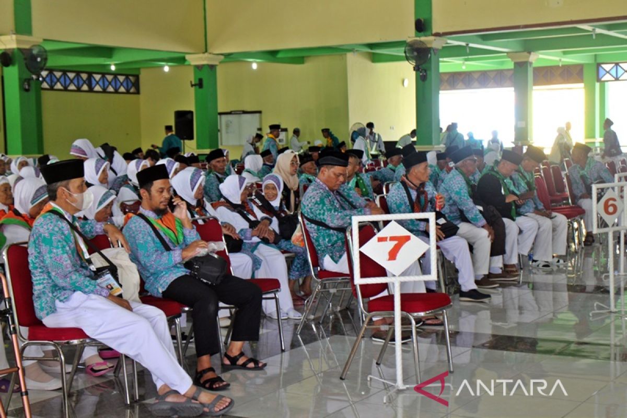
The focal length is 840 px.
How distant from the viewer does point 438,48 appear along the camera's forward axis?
1252 centimetres

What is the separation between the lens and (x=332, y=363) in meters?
5.00

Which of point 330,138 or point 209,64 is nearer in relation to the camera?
point 209,64

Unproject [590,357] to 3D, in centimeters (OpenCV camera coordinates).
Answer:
(161, 86, 492)

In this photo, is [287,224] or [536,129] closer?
[287,224]

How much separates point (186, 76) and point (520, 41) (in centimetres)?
842

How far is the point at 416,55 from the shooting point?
40.1ft

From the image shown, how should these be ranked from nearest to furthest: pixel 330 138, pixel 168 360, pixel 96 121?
1. pixel 168 360
2. pixel 330 138
3. pixel 96 121

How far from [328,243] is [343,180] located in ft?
1.52

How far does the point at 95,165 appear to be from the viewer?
7.16 m

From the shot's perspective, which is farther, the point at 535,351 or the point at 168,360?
the point at 535,351

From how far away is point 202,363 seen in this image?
4594mm

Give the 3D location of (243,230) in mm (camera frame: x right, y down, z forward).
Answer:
(-528, 164, 6391)

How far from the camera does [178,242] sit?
4.86 metres

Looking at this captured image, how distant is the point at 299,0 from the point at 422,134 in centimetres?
290

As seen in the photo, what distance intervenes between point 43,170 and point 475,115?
2458 centimetres

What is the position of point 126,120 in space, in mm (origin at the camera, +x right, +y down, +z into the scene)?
(-4957, -2336, 22406)

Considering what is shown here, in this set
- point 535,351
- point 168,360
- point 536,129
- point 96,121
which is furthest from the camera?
point 536,129

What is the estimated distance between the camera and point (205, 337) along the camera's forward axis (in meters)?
4.59

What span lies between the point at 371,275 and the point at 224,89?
16885 mm

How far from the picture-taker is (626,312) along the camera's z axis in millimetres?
6160

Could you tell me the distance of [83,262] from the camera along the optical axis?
14.0 ft

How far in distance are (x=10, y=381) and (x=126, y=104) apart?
61.2 ft
